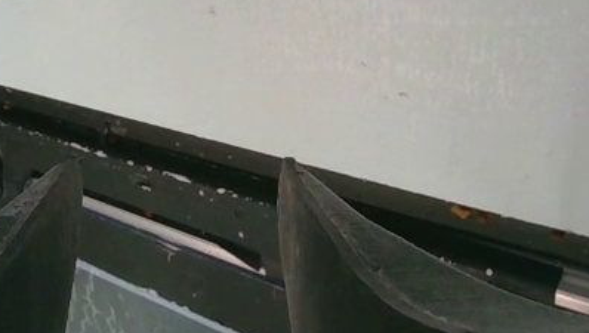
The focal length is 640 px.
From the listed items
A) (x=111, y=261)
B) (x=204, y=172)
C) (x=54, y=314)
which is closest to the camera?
(x=54, y=314)

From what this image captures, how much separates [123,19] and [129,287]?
0.237 meters

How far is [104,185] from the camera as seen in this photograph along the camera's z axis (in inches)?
19.29

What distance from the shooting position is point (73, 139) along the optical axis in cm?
48.7

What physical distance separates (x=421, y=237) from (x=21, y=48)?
12.74 inches

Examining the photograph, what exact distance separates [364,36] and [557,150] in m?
0.102

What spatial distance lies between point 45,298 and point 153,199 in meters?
0.362

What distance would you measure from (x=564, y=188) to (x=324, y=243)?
24.3 cm

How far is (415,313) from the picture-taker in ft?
0.240

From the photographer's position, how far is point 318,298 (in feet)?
0.371

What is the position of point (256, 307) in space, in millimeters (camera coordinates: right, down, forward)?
(-28, 97, 457)

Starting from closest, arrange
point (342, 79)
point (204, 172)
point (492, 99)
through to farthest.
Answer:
point (492, 99) < point (342, 79) < point (204, 172)

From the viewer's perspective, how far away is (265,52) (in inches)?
14.27

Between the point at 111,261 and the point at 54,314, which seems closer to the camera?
the point at 54,314

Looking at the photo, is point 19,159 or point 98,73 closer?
point 98,73

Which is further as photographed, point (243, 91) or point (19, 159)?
point (19, 159)

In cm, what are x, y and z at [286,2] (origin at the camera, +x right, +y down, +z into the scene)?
(-0.5, -8.8, 34.1)

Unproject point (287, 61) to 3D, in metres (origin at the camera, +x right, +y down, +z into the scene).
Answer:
(-0.005, -0.059, 0.358)

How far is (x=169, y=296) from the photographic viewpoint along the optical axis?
19.82 inches

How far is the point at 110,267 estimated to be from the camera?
1.732ft

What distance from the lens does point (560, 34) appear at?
0.946ft

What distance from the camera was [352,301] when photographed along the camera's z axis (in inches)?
3.64

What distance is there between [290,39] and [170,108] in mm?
109
